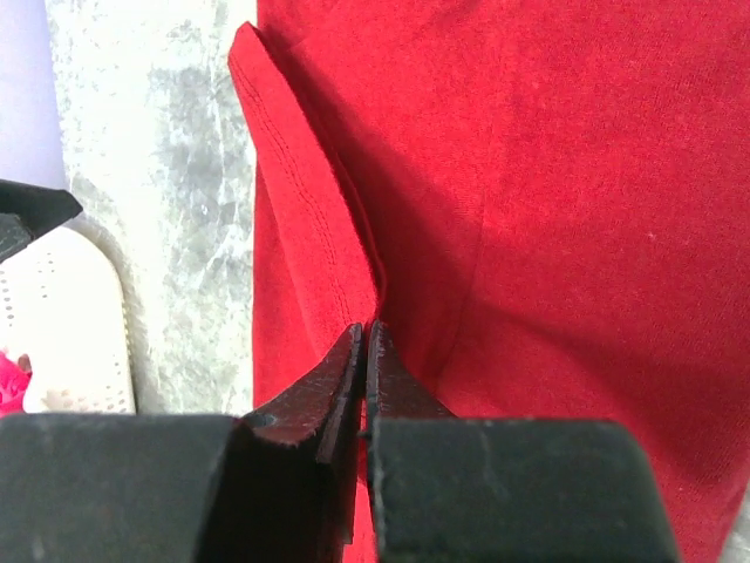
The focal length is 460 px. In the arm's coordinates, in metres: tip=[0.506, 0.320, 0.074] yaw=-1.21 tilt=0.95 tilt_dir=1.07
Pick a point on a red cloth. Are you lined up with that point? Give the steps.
Red cloth: pixel (532, 164)
Where the gripper would land if lowered straight down: (441, 311)
Gap right in the image ≈ 0.033 m
Gap up in the image ≈ 0.054 m
Image right, in the arm's axes = (cos(yaw), sin(yaw)) = (cos(-1.21), sin(-1.21)) = (0.353, -0.936)
Image up, in the arm's axes = (-sin(yaw), cos(yaw)) = (0.936, 0.353)
Move = gap right × image right + gap up × image up = 0.033 × (0.353, -0.936) + 0.054 × (0.936, 0.353) = (0.062, -0.012) m
Target = tip + move = (0.506, 0.320) + (0.062, -0.012) = (0.568, 0.308) m
Length of the move = √(0.062² + (-0.012)²) = 0.063 m
Lined up (within 0.02 m)? 0.063 ≥ 0.02, so no
